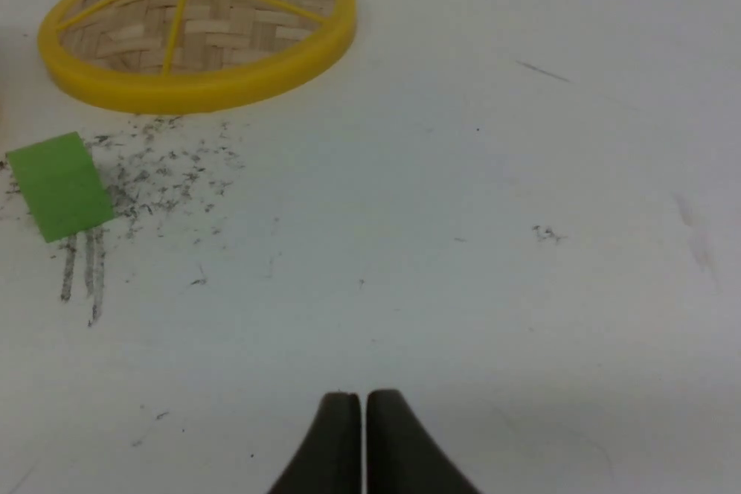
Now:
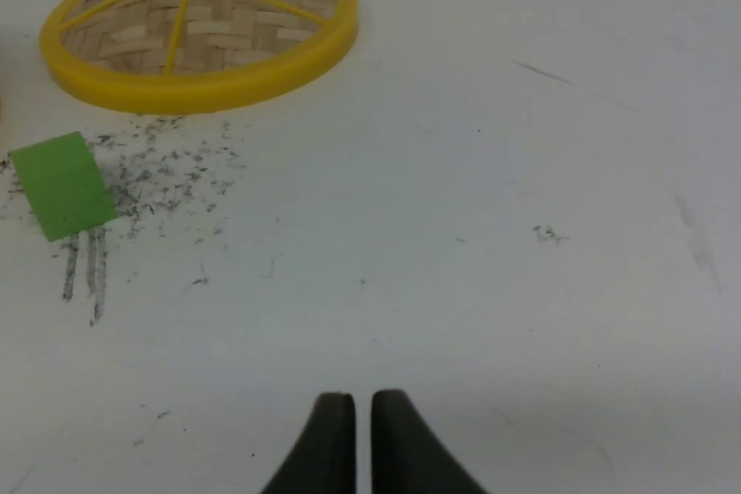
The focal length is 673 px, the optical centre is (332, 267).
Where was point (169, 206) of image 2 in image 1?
[167, 206]
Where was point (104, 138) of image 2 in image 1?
[102, 138]
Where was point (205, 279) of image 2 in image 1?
[203, 279]
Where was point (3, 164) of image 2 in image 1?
[0, 165]
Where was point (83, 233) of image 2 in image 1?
[81, 233]
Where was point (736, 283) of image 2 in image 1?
[735, 282]
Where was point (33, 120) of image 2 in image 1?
[31, 120]
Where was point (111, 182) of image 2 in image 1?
[109, 183]
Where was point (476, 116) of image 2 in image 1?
[475, 115]
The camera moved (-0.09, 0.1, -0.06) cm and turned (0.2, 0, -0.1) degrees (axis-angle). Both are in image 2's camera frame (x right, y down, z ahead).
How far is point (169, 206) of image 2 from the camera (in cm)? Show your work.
In image 1: (167, 206)
Lens distortion: small
Corrected for the turn = (167, 206) rotated by (-0.2, 0, 0.1) degrees = (167, 208)
Parallax in x = 167 - 169 = -2 px, too small to triangulate
Depth ≈ 34.6 cm
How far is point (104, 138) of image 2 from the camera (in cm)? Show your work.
In image 1: (102, 138)
Lens distortion: small
Corrected for the turn = (102, 138) rotated by (-0.2, 0, 0.1) degrees = (102, 140)
Parallax in x = 102 - 104 = -2 px, too small to triangulate
Depth ≈ 39.6 cm
